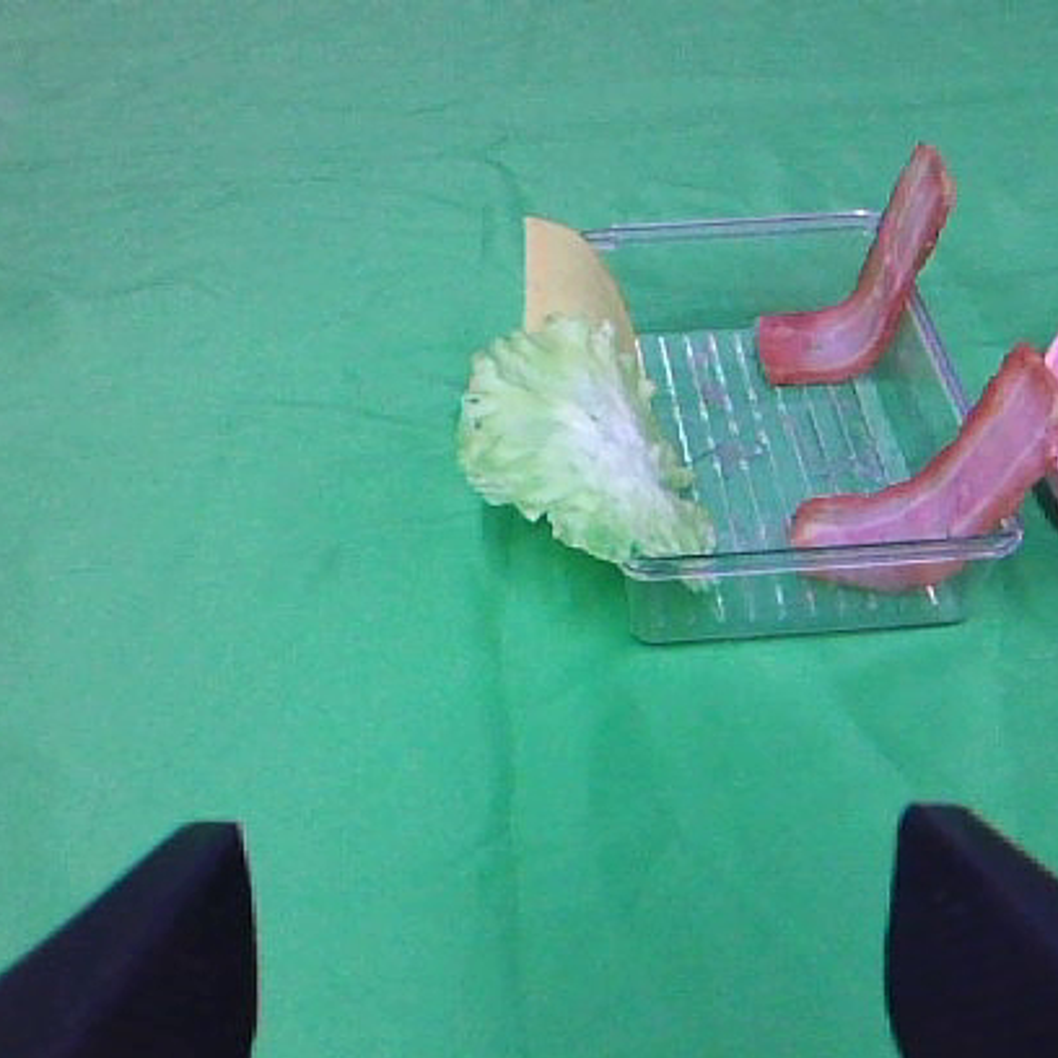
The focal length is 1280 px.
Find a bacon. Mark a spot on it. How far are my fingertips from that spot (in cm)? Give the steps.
Where the fingertips would meet: pixel (561, 901), depth: about 12.1 cm
Bacon: pixel (831, 343), depth: about 54.6 cm
Ahead = object depth - fingertip depth = 54.6 - 12.1 = 42.5 cm
Right of the fingertips: about 11.4 cm
Down from the fingertips: about -12.6 cm
Total distance = sqrt(ahead^2 + right^2 + down^2) = sqrt(42.5^2 + 11.4^2 + (-12.6)^2) = 45.8 cm
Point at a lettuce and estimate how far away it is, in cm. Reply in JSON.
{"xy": [558, 434], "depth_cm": 43.9}
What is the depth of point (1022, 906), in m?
0.096
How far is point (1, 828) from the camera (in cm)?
40.4
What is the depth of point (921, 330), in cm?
49.8
